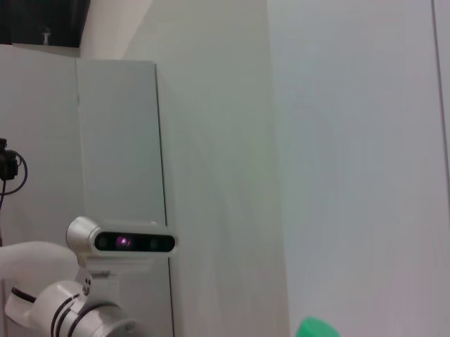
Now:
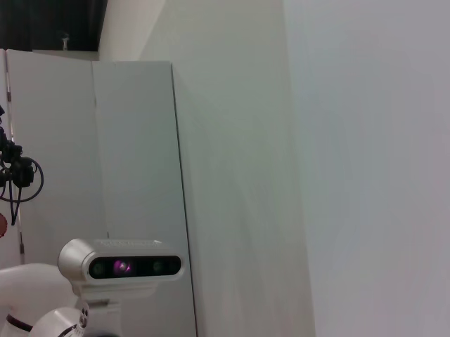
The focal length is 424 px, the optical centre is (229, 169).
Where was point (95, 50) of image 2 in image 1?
[77, 46]
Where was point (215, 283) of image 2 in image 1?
[193, 280]
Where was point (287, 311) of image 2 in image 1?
[262, 307]
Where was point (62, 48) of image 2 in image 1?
[42, 43]
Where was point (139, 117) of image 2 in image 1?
[122, 116]
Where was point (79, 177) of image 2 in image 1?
[60, 174]
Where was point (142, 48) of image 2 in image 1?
[126, 47]
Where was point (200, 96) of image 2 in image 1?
[183, 97]
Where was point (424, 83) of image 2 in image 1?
[390, 96]
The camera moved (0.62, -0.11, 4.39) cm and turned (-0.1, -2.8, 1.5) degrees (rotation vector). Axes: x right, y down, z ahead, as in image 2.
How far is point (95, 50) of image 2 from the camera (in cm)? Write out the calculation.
Same point in image 1: (77, 46)
Lens distortion: small
Corrected for the turn = (77, 46) rotated by (0.1, 2.8, -1.5) degrees = (97, 51)
Shift in x = 97 - 95 = 2 px, too small to triangulate
Estimated depth ≈ 473.1 cm
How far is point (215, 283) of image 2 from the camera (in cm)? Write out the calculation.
Same point in image 1: (193, 280)
Lens distortion: small
Corrected for the turn = (193, 280) rotated by (0.1, 2.8, -1.5) degrees = (217, 280)
Shift in y = 280 - 283 = -3 px, too small to triangulate
Estimated depth ≈ 164.3 cm
